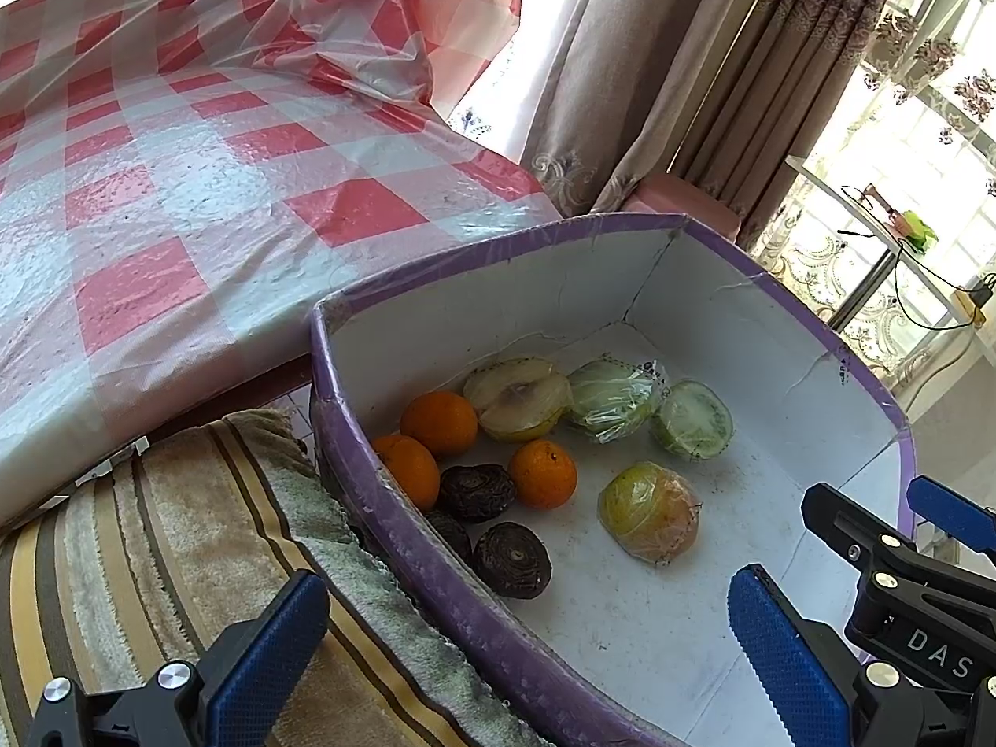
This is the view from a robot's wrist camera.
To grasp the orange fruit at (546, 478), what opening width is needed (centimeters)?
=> 3.4 centimetres
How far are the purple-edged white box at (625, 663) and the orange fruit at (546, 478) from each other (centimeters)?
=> 10.8 centimetres
